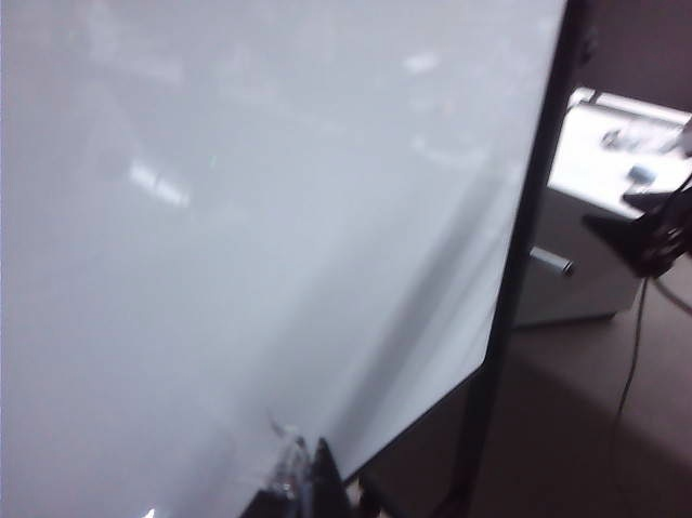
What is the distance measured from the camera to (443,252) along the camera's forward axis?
20.88 inches

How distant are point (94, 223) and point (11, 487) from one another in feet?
0.534

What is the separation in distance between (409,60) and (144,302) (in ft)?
0.847

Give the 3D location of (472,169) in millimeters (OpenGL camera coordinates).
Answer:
(131, 93, -505)

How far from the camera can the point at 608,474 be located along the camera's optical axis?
134.7 centimetres

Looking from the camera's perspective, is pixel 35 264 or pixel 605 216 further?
pixel 605 216

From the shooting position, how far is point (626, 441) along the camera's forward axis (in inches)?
56.60

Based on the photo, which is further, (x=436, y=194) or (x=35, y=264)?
(x=436, y=194)

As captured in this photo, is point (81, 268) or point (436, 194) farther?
point (436, 194)

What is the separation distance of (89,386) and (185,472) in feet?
0.418

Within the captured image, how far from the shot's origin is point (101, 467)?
1.056 ft

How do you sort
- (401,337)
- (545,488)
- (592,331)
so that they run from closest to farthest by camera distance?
(401,337)
(545,488)
(592,331)

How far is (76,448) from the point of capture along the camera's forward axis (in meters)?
0.303

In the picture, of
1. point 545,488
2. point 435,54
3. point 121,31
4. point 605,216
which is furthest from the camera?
point 545,488

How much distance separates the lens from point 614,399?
157.3 centimetres

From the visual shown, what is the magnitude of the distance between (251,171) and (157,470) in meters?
0.227

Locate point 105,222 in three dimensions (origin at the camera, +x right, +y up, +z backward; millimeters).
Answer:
(-126, 19, -262)

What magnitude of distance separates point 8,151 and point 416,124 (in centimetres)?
29.1

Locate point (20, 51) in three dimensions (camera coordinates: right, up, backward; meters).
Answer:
(-0.135, 0.086, -0.207)

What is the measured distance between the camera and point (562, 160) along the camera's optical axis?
1225 mm

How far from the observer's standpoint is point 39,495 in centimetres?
29.7

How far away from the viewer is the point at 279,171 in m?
0.332

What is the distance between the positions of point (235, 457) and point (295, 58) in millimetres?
318
